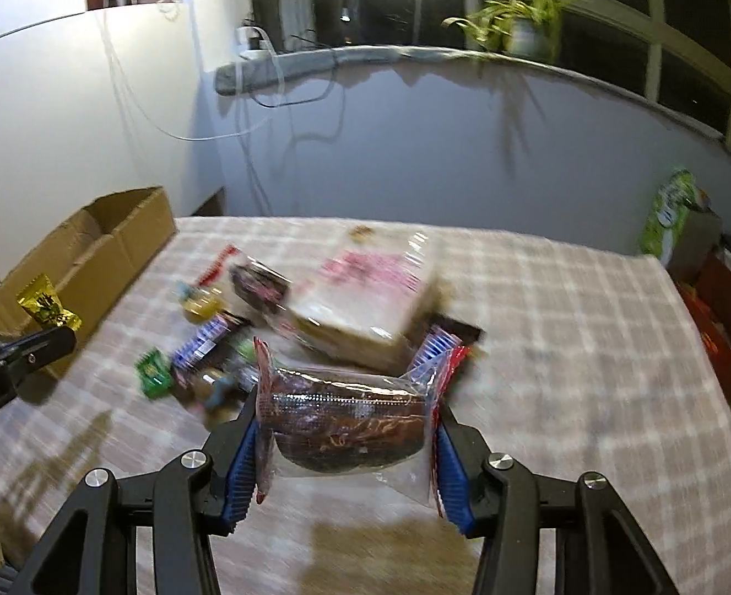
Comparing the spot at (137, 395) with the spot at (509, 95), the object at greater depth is the spot at (509, 95).
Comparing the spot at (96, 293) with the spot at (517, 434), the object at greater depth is the spot at (96, 293).
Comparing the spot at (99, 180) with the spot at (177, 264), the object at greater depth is the spot at (99, 180).
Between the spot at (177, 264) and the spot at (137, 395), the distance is 16.8 cm.
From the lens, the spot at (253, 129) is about 71.2 cm away.
